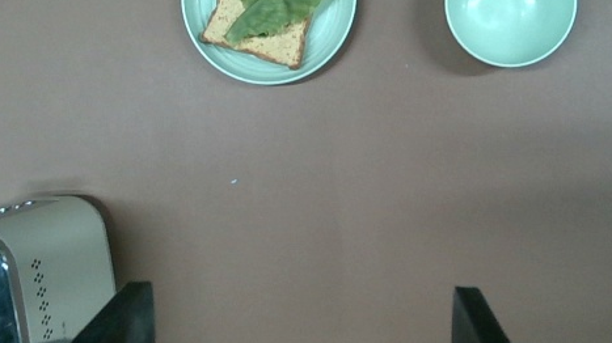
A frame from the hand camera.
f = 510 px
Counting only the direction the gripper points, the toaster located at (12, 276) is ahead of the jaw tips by twenty-seven centimetres.
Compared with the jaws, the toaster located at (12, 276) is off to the left.
